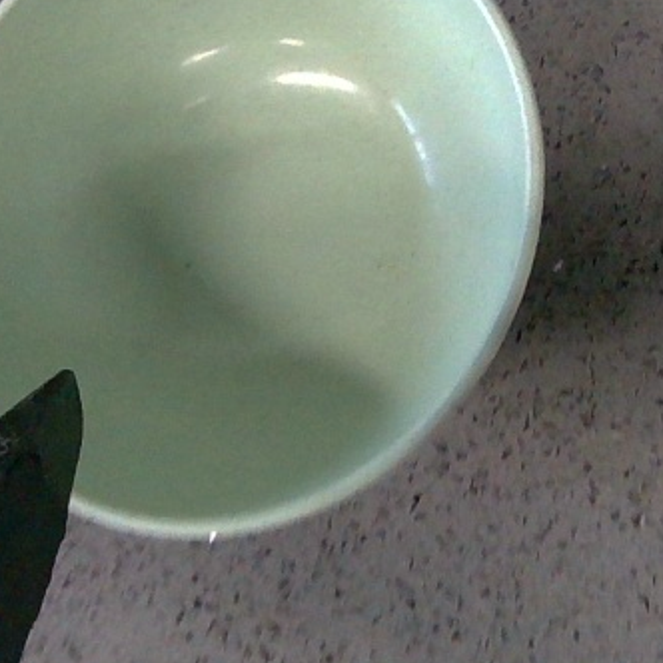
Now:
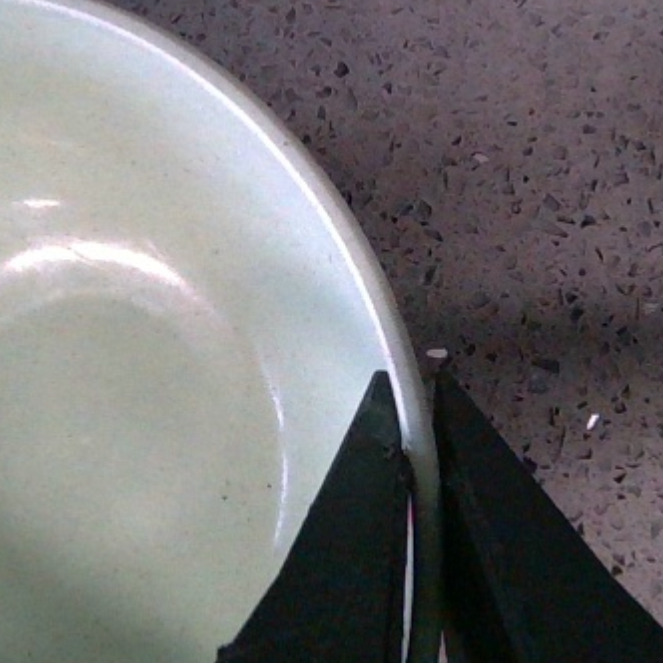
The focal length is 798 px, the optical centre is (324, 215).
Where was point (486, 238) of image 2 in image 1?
[644, 92]
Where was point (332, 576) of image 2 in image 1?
on the gripper
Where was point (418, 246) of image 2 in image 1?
[592, 95]
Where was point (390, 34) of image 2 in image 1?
out of view
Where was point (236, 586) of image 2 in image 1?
[441, 316]
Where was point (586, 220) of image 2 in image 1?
out of view
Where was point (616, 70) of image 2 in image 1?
out of view
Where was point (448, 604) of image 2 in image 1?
on the gripper
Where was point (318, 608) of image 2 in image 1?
on the gripper
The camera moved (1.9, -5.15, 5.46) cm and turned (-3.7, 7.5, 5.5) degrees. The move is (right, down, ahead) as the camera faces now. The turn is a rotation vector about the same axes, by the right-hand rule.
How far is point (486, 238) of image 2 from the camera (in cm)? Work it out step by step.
Match in image 1: (644, 92)
Lens distortion: small
With the camera's turn undone = (644, 92) rotated by (3.7, -7.5, -5.5) degrees = (516, 20)
Disparity in y = 20 − 238 = -218 px
Pixels from centre = 20 − 215 = -195 px
Depth = (focal length × move down − pixels from centre × move ahead) ÷ disparity = (798 × (-5.15) − (-195) × 5.46) ÷ (-218) = (-4109.7 − (-1064.7)) ÷ (-218) = -3045 ÷ (-218) = 14.0 cm
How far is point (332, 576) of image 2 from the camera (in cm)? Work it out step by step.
Match in image 1: it moves with the camera, so can't triangulate
Depth by eye ≈ 6.6 cm
